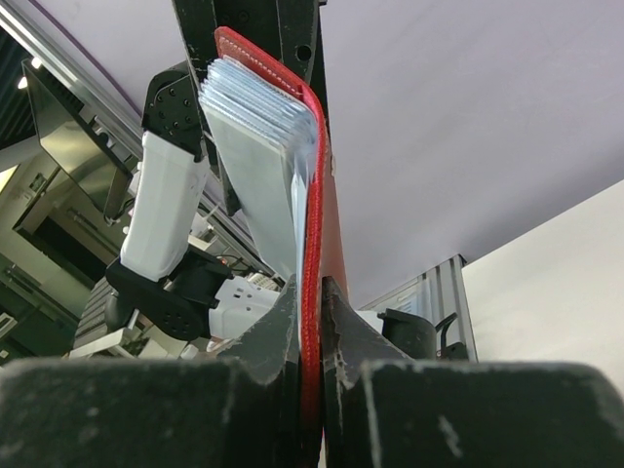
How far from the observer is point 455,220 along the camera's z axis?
72.8 centimetres

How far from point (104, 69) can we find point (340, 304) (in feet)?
2.486

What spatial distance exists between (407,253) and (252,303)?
1.283 ft

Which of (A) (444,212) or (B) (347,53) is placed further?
(A) (444,212)

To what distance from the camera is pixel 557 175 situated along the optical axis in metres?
0.647

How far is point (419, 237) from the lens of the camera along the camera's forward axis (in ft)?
2.497

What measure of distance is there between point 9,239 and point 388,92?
4923 mm

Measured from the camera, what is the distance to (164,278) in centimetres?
47.4

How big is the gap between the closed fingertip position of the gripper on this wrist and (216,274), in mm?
373

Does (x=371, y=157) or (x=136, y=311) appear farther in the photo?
(x=371, y=157)

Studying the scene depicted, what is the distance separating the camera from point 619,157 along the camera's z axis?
61.3cm

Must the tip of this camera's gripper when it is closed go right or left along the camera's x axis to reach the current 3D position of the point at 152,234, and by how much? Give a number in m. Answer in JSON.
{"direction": "left", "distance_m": 0.165}

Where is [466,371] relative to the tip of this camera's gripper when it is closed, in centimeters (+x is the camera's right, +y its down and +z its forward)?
(1.2, -0.6, -11.6)

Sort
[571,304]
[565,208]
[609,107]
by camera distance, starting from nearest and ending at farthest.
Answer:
[571,304] → [609,107] → [565,208]

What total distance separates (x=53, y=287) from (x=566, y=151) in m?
5.024

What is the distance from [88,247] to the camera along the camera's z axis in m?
4.665

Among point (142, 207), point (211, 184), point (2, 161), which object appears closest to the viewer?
point (142, 207)

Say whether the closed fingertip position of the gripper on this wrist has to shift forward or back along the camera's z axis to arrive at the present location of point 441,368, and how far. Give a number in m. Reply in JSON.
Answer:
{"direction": "back", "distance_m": 0.116}

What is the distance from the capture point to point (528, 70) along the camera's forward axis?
1.911ft

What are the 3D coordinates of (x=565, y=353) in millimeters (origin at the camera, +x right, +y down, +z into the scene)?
(284, 134, 466)

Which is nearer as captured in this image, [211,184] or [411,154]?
[411,154]

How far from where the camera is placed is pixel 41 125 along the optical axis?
2.372 feet

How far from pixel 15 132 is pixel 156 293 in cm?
448.9

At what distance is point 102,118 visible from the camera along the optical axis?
727mm

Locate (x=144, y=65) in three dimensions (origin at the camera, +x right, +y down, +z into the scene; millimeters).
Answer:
(-274, -275, 690)

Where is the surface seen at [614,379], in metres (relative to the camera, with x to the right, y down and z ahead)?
(0.298, 0.143, 0.406)

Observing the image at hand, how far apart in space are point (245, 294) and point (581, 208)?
504mm
